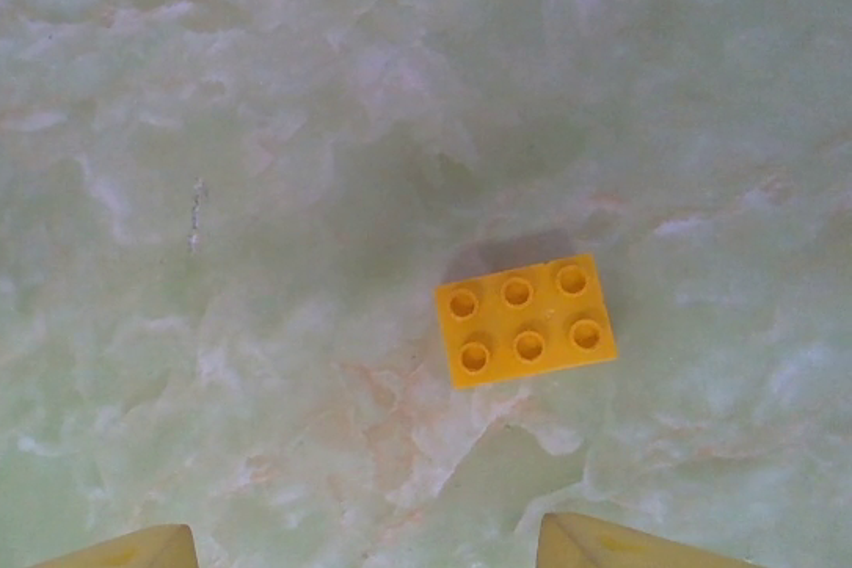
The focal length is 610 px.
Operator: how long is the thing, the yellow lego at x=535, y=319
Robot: approx. 47 millimetres
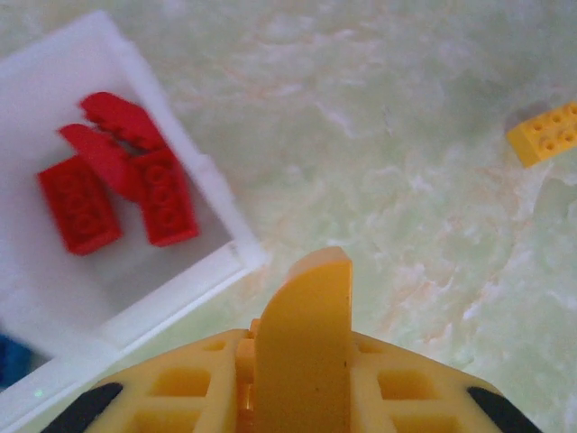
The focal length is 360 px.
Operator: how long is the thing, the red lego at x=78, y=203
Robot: approx. 67 millimetres
